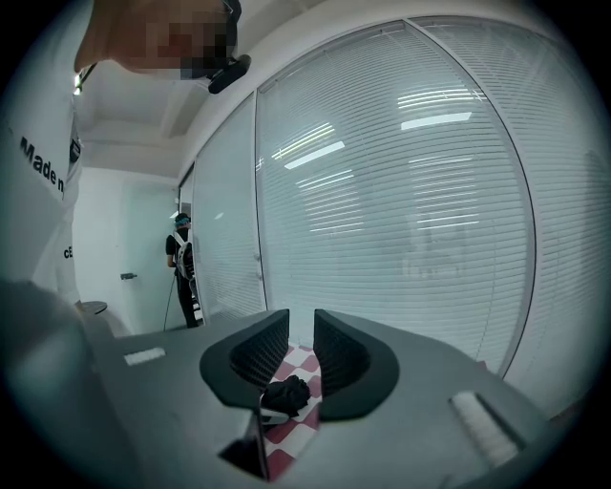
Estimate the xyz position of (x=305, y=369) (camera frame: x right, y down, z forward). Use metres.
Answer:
(0.002, 0.457, 0.418)

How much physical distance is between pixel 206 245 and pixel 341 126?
1.302 metres

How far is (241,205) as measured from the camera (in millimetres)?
806

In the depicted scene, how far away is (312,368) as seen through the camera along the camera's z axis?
16.45 inches

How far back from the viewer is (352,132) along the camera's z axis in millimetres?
458

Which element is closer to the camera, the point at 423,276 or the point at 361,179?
the point at 423,276

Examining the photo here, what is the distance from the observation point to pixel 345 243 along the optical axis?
49.5 centimetres

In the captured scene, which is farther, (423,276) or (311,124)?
(311,124)

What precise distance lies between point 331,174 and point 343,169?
1.84 inches

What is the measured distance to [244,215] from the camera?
78.4 centimetres

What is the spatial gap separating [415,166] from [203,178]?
1637 mm

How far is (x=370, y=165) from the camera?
43.6 cm

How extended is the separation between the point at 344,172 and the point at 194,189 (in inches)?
66.72

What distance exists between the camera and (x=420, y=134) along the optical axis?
33.6cm

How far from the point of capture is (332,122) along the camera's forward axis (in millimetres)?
496

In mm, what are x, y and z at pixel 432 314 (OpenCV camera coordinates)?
(404, 231, 339)
